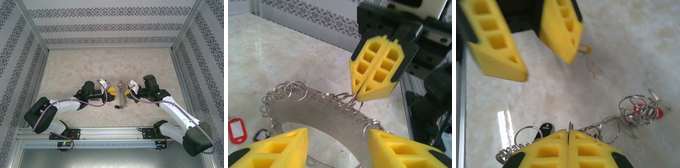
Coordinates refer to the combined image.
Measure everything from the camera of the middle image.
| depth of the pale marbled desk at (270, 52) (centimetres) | 42.5 |
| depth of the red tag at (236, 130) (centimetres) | 22.4 |
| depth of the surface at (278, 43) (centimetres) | 48.3 |
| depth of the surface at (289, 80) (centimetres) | 35.3 |
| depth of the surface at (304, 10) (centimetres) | 62.3 |
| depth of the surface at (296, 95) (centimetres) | 15.1 |
